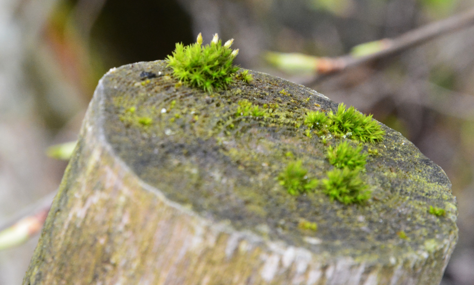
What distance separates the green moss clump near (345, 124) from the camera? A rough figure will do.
103 mm.
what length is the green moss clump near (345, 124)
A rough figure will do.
19 mm.
